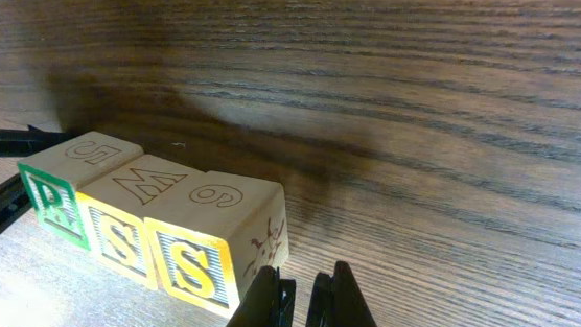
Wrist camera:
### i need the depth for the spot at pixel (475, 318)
3.8 inches

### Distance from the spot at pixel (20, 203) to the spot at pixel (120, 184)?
2.3 inches

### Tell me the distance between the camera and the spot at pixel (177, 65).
4.1 inches

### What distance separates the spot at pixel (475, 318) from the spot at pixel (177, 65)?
4.6 inches

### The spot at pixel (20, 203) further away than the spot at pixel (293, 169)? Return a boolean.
true

